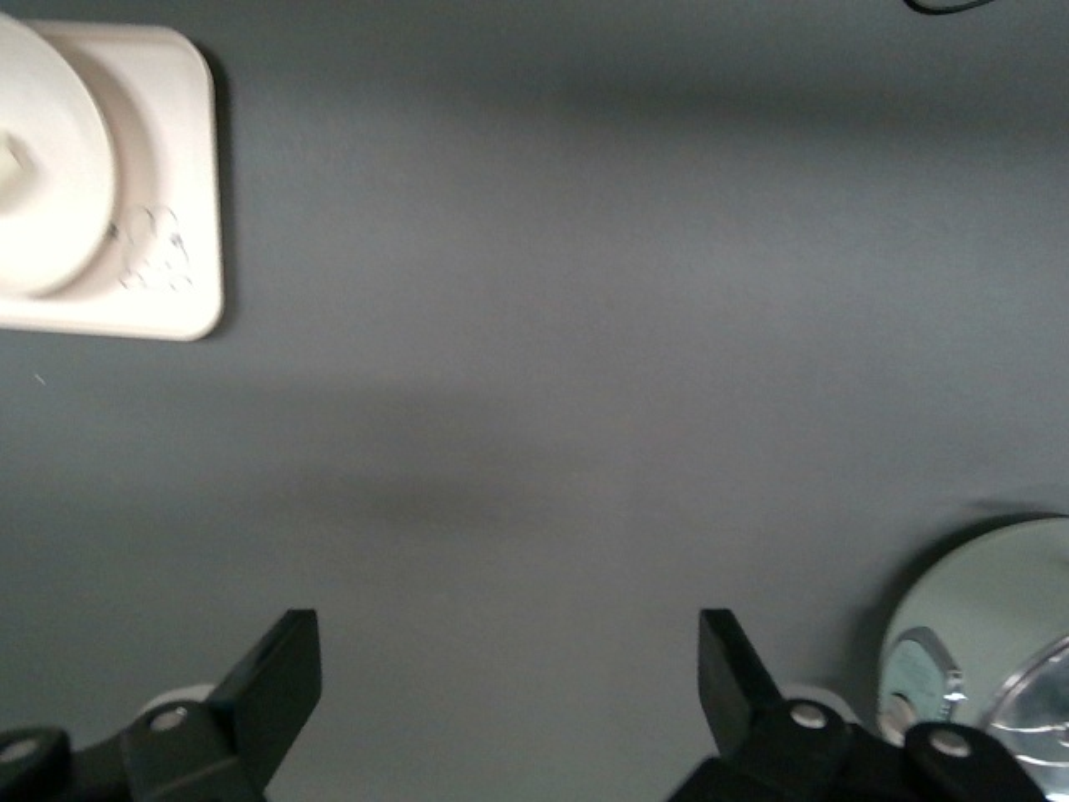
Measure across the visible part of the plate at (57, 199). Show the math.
Actual size ≈ 17.2 cm
Opposite edges: (58, 54), (58, 288)
Size in pixels = 288 − 54 = 234 px
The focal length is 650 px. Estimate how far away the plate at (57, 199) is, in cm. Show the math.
Depth = focal length × actual size / size in pixels = 650 × 17.2 / 234 = 47.8 cm
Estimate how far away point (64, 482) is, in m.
0.554
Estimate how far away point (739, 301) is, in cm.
47.1
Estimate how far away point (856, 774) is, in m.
0.097
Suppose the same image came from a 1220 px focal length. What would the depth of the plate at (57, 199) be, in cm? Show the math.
Depth = focal length × actual size / size in pixels = 1220 × 17.2 / 234 = 89.7 cm
